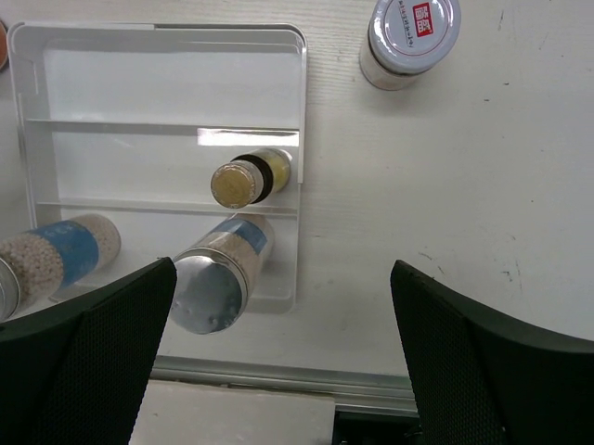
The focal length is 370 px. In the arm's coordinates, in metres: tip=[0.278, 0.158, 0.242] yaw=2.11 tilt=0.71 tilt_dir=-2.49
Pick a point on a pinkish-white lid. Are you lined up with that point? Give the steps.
Pinkish-white lid: pixel (413, 32)
Where the gripper would land if lowered vertically: (312, 204)
Error right in the picture ≈ 0.072 m
Error up in the picture ≈ 0.133 m
Picture right, in the arm's axes = (cos(yaw), sin(yaw)) = (cos(2.11), sin(2.11)) = (-0.513, 0.858)
Picture up, in the arm's axes = (-sin(yaw), cos(yaw)) = (-0.858, -0.513)
Move = error right × picture right + error up × picture up = 0.072 × (-0.513, 0.858) + 0.133 × (-0.858, -0.513) = (-0.151, -0.006) m
New position = tip + move = (0.278, 0.158) + (-0.151, -0.006) = (0.127, 0.152) m
Length of the move = √((-0.151)² + (-0.006)²) = 0.151 m
Lined up (within 0.02 m)? 0.151 ≥ 0.02, so no
